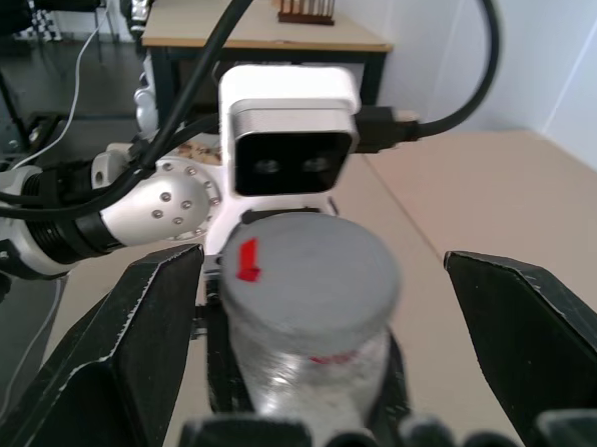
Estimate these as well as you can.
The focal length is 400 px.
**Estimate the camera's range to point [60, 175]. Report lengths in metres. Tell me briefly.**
In this image, the depth of point [60, 175] is roughly 0.222 m.

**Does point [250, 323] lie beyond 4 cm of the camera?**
yes

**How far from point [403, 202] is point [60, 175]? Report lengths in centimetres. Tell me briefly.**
The segment joining point [60, 175] and point [403, 202] has a length of 43.6 cm.

